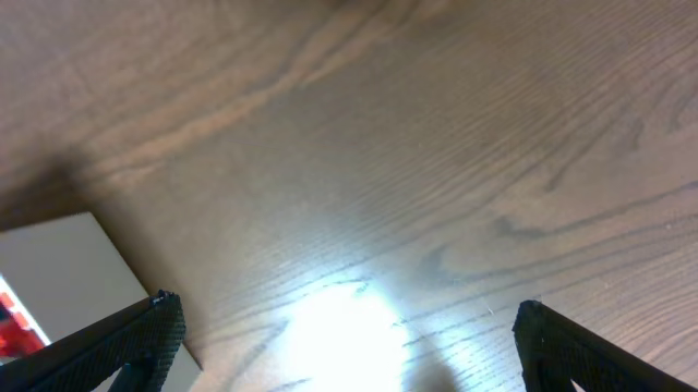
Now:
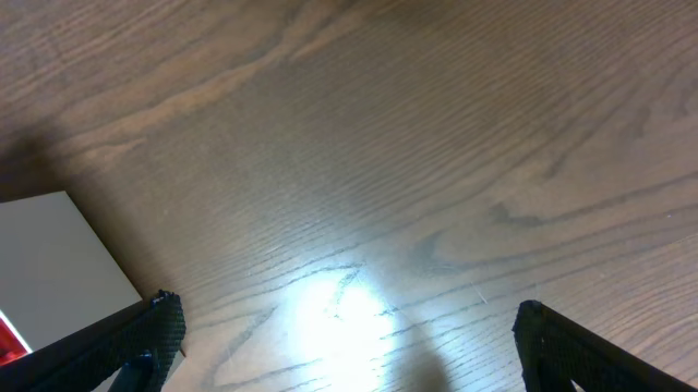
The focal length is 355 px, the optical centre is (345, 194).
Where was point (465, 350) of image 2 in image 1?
[473, 361]
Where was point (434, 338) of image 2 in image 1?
[443, 349]
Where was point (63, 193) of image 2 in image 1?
[89, 214]
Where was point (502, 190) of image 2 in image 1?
[504, 203]
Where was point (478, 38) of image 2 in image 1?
[475, 61]
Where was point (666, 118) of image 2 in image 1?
[660, 131]
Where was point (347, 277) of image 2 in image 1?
[357, 290]
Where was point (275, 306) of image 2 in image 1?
[288, 319]
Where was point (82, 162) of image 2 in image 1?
[107, 185]
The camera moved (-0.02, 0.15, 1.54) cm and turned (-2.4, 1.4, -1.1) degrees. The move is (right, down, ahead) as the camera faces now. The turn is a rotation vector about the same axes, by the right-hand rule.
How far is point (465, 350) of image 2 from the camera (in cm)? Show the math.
Same point in image 1: (473, 361)
Lens distortion: small
Without the rotation = (473, 361) rotated by (2.4, -1.4, 1.1) degrees = (458, 344)
Parallax in x = 458 - 465 = -7 px, too small to triangulate
Estimated depth ~ 32.0 cm
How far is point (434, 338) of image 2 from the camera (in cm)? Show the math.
Same point in image 1: (443, 349)
Lens distortion: small
Without the rotation = (443, 349) rotated by (2.4, -1.4, 1.1) degrees = (429, 332)
Parallax in y = 332 - 338 = -6 px, too small to triangulate
Estimated depth ~ 32.0 cm
